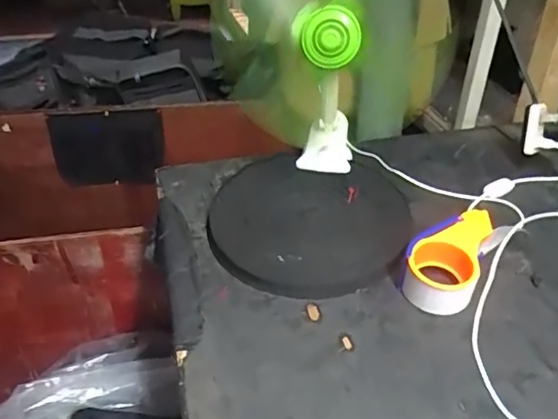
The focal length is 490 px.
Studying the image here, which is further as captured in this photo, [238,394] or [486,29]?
[486,29]

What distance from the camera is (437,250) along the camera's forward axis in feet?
1.988

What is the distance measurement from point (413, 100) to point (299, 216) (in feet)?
2.832

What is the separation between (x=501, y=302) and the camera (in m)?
0.597

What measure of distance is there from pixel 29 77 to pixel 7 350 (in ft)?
2.894

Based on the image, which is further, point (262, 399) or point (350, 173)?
point (350, 173)

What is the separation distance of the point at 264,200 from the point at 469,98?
0.868 metres

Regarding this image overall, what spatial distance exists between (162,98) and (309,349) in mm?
1053

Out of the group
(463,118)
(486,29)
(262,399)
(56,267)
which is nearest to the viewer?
(262,399)

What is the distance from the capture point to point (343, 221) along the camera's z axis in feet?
2.262

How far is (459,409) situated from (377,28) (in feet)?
2.763

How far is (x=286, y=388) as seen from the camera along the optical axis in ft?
1.631

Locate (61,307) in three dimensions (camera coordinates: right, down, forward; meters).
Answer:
(-0.453, 0.205, 1.031)

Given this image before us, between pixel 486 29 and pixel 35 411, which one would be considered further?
pixel 486 29

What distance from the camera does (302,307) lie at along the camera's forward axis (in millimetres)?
583

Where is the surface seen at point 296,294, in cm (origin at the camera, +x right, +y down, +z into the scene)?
(2.1, 10.4, 60.3)

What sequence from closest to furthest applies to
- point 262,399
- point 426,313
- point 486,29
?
point 262,399
point 426,313
point 486,29

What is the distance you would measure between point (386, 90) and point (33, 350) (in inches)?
40.29

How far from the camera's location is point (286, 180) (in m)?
0.747

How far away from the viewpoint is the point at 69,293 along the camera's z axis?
101.3cm

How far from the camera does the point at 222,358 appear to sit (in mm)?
530

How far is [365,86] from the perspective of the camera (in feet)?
4.024

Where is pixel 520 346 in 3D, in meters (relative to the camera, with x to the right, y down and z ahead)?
(0.265, 0.151, 0.542)
